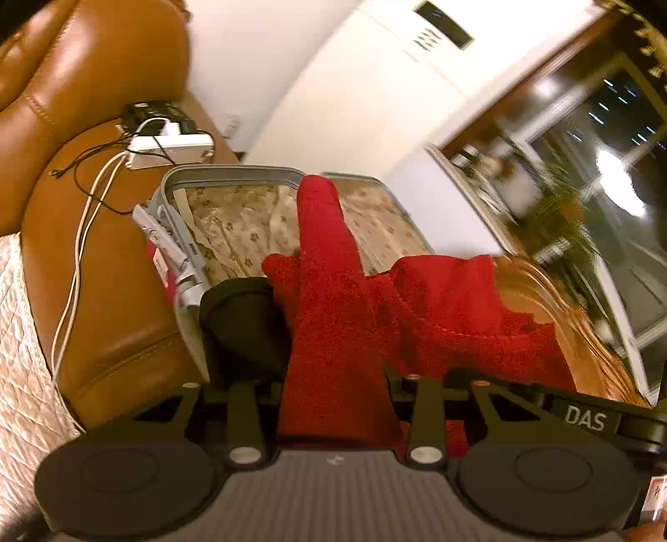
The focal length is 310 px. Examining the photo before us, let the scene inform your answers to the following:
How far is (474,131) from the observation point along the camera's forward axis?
4.193 feet

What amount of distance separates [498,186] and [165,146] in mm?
1617

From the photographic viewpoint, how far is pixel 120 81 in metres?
0.43

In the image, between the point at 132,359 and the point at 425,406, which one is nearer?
the point at 425,406

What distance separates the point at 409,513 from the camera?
0.143 feet

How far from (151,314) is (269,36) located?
1124 mm

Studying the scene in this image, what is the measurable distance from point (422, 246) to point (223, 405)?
830mm

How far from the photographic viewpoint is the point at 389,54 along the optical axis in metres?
0.85

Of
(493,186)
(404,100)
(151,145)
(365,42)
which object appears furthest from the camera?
(493,186)

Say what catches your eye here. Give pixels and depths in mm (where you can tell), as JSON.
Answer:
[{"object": "white power strip", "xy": [167, 150], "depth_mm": 503}, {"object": "folded red garment", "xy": [334, 317]}, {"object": "white quilted cover", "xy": [21, 355]}, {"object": "suitcase", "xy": [234, 217], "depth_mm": 544}]

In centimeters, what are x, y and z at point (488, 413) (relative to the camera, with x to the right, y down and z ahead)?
(4.1, 3.2, 7.4)

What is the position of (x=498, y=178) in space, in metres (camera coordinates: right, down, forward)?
(0.890, -0.649, 1.473)

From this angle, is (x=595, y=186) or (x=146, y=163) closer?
(x=146, y=163)

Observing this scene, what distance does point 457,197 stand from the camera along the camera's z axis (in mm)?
1170

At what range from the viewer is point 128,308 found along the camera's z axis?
41.5 centimetres

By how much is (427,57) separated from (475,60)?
0.18 meters

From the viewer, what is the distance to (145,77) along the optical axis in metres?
0.48

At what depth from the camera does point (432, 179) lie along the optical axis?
47.66 inches
